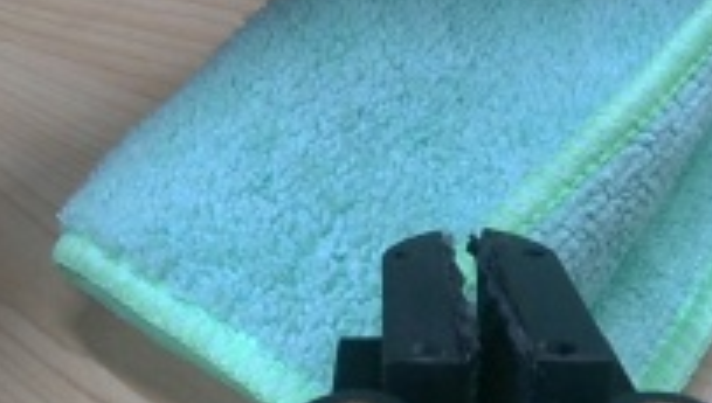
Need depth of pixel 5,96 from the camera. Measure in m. Roughly 0.237 meters.
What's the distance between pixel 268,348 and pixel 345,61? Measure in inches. Roughly 3.0 inches.
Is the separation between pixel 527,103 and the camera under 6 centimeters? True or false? False.
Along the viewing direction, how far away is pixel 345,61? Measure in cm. Roughly 16.7 centimeters.
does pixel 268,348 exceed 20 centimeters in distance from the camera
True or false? False.
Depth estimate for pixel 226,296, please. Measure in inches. Roughly 4.8 inches.
